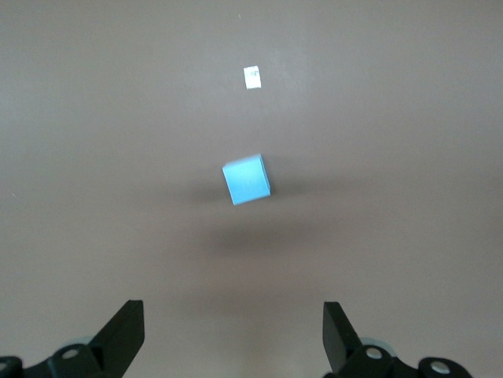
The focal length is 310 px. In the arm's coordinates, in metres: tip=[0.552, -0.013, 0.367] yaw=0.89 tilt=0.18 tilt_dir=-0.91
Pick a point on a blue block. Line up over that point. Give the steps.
Blue block: at (245, 173)
Going straight down, the gripper lands at: (255, 179)
Gap right in the image ≈ -0.015 m
Gap up in the image ≈ 0.010 m
Image right, in the arm's axes = (cos(yaw), sin(yaw)) = (cos(0.89), sin(0.89)) = (0.629, 0.777)
Image up, in the arm's axes = (-sin(yaw), cos(yaw)) = (-0.777, 0.629)
Move = gap right × image right + gap up × image up = -0.015 × (0.629, 0.777) + 0.010 × (-0.777, 0.629) = (-0.017, -0.005) m
New position = tip + move = (0.552, -0.013) + (-0.017, -0.005) = (0.535, -0.018) m
Length of the move = √((-0.017)² + (-0.005)²) = 0.018 m
Lined up to begin with (within 0.02 m)? 0.018 < 0.02, so yes
